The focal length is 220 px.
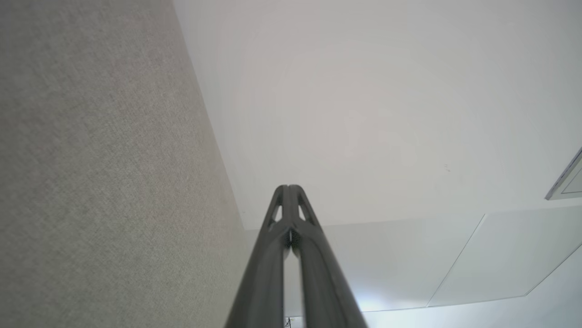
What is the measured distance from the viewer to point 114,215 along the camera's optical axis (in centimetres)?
17.4

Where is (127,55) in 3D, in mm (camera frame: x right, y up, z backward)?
(-153, 94, -206)

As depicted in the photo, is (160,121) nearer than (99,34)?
No

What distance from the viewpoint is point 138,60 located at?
22.2cm

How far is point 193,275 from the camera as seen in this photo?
29.0 centimetres

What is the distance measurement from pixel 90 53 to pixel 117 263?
0.544 ft

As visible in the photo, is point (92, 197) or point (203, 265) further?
point (203, 265)

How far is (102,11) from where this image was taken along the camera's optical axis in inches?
7.06

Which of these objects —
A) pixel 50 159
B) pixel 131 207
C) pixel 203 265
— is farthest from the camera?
pixel 203 265

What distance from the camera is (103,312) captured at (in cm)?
15.8

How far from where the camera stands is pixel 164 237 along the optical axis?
0.235 metres

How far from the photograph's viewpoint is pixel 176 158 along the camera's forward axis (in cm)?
27.2

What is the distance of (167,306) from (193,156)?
0.181 metres

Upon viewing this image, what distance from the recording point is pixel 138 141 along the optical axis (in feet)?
0.689

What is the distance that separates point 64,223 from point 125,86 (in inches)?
4.89

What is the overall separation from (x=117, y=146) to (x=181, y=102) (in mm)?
135

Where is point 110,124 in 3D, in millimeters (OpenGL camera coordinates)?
(-147, 26, -179)

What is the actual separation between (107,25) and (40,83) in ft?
0.287

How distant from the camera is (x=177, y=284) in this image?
25.0 centimetres

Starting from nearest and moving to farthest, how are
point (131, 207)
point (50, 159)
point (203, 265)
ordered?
point (50, 159)
point (131, 207)
point (203, 265)

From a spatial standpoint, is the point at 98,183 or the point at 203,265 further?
the point at 203,265

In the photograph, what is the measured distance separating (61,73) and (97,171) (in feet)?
0.233

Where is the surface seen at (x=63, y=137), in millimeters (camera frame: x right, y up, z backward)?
(-148, 12, -140)
